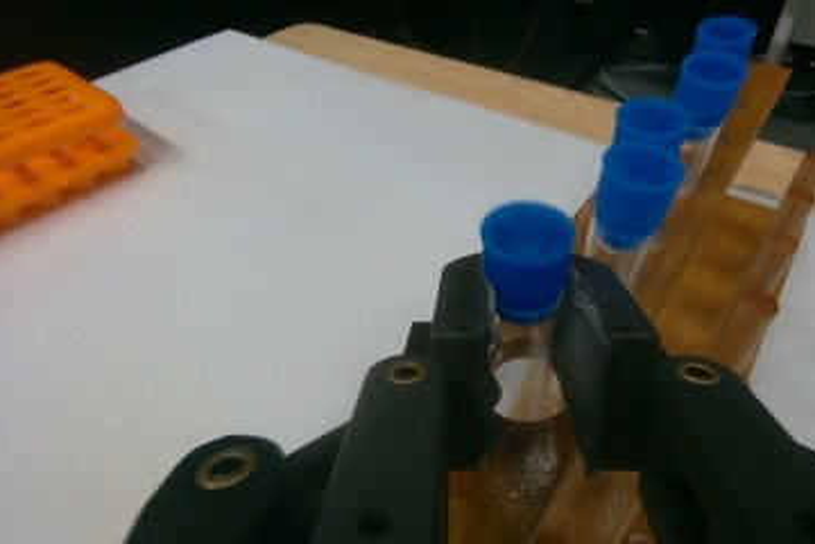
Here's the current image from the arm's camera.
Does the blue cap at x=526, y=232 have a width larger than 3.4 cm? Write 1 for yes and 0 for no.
0

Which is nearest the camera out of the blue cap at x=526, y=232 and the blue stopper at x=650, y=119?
blue cap

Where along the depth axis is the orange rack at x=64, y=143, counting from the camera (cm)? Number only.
30.2

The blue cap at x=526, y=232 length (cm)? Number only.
2.1

